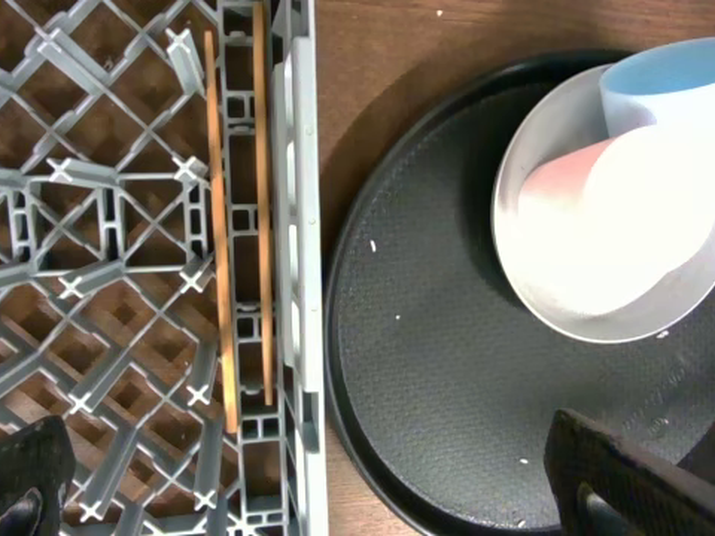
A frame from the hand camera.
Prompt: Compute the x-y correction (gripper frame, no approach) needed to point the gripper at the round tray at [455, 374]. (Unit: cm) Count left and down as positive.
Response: -10.1, 14.6

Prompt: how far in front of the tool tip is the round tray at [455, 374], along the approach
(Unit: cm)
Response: 20.4

